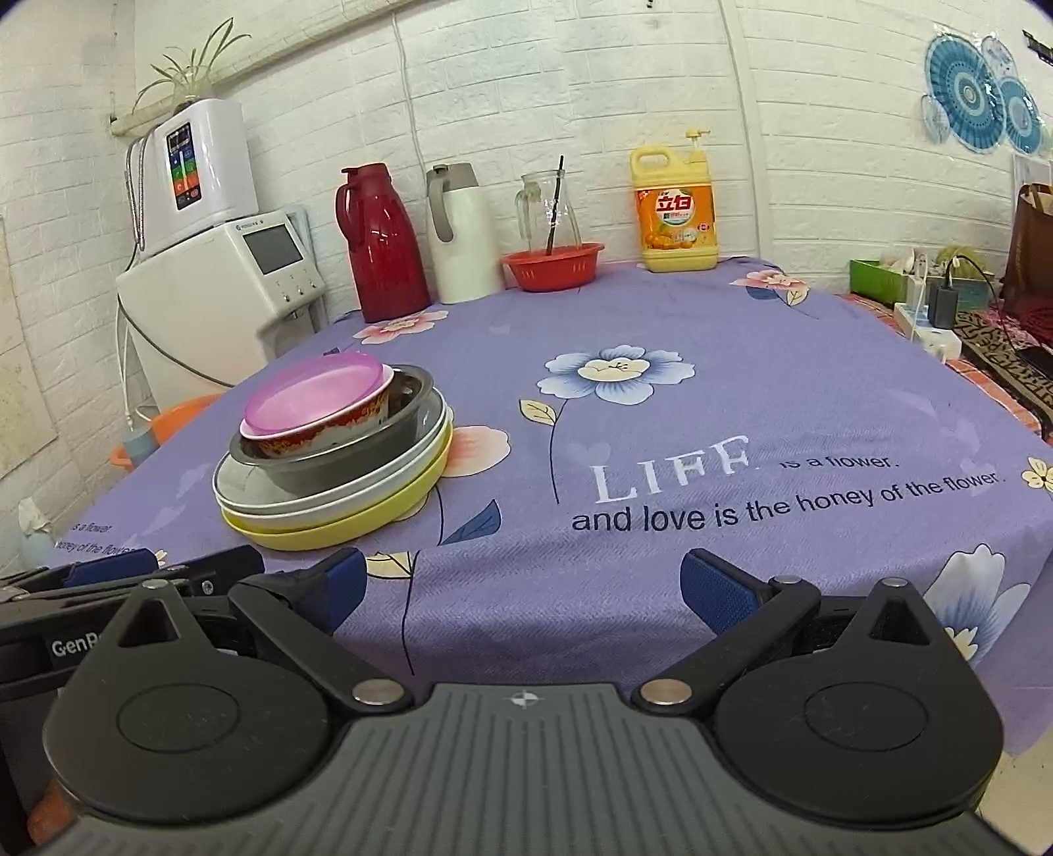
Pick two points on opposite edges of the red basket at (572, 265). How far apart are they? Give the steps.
Physical size ≈ 14.4 cm
Edges: (513, 274), (596, 263)
Size in the image = √((596 − 513)² + (274 − 263)²) = 84 px
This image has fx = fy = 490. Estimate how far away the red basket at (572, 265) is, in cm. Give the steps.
Distance from the camera = focal length × physical size ÷ size in the image = 490 × 14.4 ÷ 84 = 84.0 cm
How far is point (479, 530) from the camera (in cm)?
25.9
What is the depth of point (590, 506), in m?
0.260
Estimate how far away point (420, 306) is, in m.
0.875
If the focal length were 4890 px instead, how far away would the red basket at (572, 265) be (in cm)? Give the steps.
Distance from the camera = focal length × physical size ÷ size in the image = 4890 × 14.4 ÷ 84 = 838.3 cm
